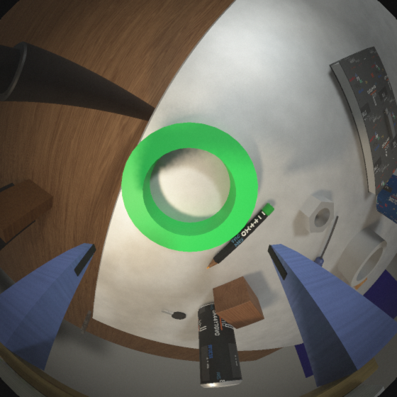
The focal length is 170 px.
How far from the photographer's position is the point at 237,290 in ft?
0.61

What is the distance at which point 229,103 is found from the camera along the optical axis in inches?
4.98

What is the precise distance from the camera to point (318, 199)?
147 millimetres

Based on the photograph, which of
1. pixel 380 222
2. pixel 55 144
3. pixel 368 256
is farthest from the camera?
pixel 55 144

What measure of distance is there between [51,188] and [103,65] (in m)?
1.13

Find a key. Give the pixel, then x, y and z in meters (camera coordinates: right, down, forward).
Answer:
(175, 314), at (-0.039, 0.199, 0.234)

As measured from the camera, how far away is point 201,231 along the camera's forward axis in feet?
0.49

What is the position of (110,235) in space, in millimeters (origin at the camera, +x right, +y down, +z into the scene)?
(-104, 44, 173)

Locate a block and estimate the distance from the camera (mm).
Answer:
(237, 303), 168 mm

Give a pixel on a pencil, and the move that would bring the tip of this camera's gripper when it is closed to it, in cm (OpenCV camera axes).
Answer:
(242, 235), offset (5.7, 0.9, 7.9)

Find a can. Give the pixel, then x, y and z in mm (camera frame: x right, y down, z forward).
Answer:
(217, 350), at (24, 191, 146)

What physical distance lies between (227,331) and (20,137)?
2.09 m

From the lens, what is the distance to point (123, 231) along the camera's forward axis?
17.1 cm

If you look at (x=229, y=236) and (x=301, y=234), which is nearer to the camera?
(x=229, y=236)

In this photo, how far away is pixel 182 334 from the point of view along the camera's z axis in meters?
0.28

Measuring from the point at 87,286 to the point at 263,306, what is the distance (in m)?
2.22

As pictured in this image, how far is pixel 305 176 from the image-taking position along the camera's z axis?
152mm

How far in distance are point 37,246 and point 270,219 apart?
8.283 ft

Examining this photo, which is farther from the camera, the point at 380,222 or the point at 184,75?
the point at 380,222

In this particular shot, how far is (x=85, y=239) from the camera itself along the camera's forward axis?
4.272 feet

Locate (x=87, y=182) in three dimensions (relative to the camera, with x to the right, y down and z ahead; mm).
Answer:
(-862, -125, 1099)
